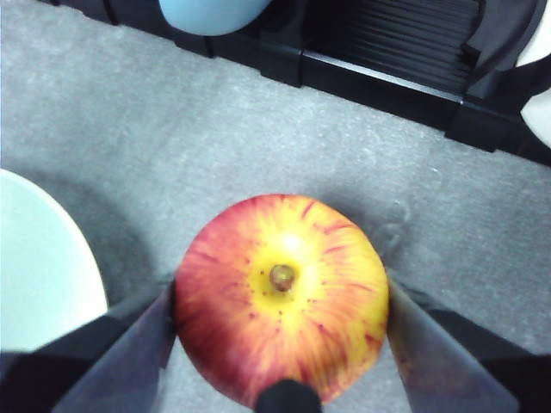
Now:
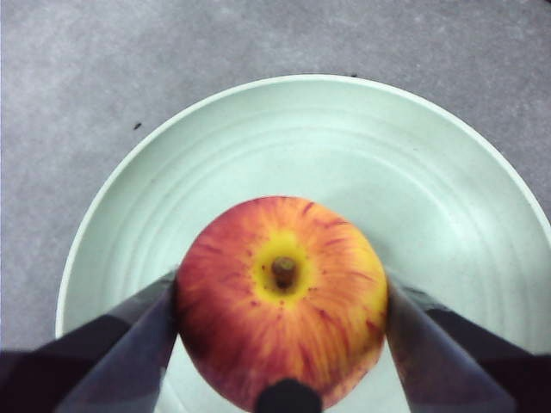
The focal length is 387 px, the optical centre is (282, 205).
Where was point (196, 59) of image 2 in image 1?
out of view
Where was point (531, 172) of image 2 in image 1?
[132, 198]
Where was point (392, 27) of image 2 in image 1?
[9, 103]
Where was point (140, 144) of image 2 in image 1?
out of view
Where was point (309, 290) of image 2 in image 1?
moved
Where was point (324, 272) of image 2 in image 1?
moved
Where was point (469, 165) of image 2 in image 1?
[43, 218]
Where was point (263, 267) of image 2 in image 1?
moved
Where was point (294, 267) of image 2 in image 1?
moved
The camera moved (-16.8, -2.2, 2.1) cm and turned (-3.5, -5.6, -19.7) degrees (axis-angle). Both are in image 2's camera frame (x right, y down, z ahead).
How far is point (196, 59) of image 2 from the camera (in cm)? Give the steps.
Match in image 1: out of view, so can't triangulate
Depth ~ 22.1 cm
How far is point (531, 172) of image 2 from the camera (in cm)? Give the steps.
Match in image 1: (132, 198)
Lens distortion: small
With the camera's turn undone = (132, 198) rotated by (3.5, 5.6, 19.7) degrees = (187, 133)
Disparity in x = 187 - 531 = -344 px
Pixels from centre = 187 - 282 = -95 px
Depth = (focal length * move right - pixels from centre * move ahead) / disparity = (387 * (-16.8) - (-95) * 2.1) / (-344) = (-6501.6 - (-199.5)) / (-344) = -6302.1 / (-344) = 18.3 cm
